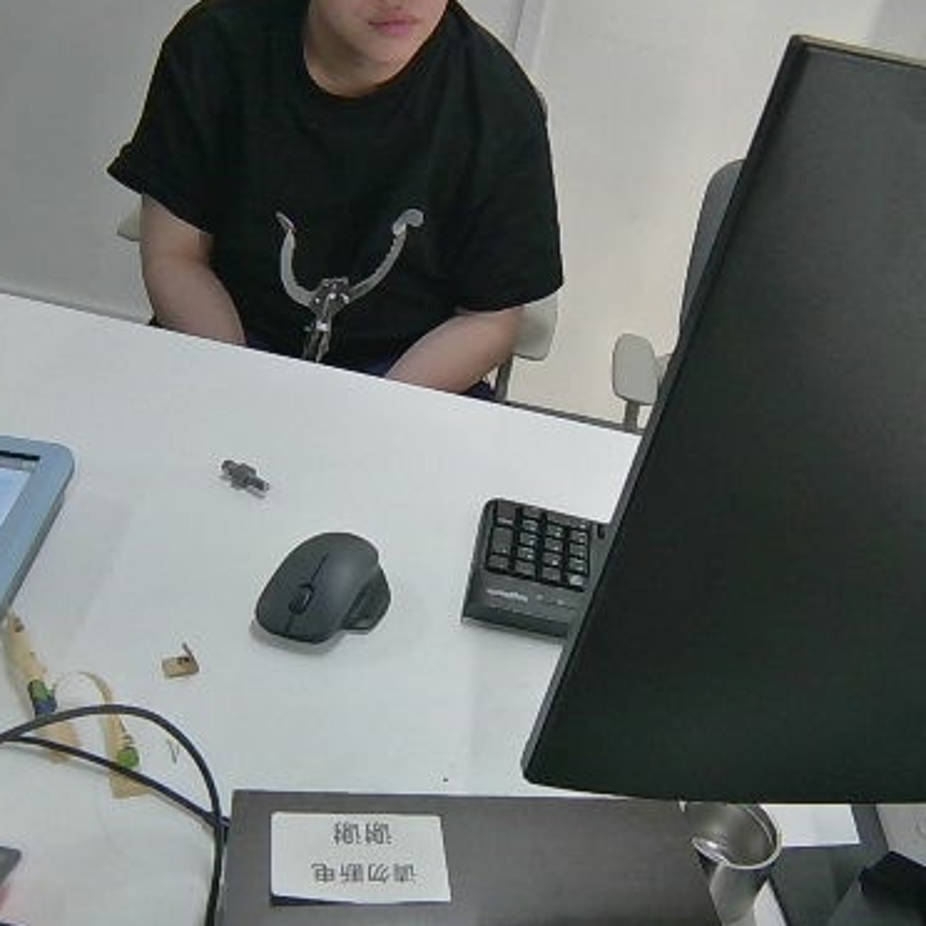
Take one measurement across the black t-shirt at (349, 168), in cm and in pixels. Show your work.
Physical span ≈ 43.4 cm
Opposite edges: (219, 276), (499, 45)
Span in pixels = √((499 - 219)² + (276 - 45)²) = 363 px
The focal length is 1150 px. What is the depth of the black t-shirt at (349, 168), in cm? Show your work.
Depth = focal length · physical span / span in pixels = 1150 · 43.4 / 363 = 137.5 cm
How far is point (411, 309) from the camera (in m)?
1.425
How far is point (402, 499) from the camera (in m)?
0.892
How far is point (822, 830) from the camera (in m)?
0.692
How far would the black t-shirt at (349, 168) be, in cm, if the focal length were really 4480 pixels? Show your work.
Depth = focal length · physical span / span in pixels = 4480 · 43.4 / 363 = 535.6 cm
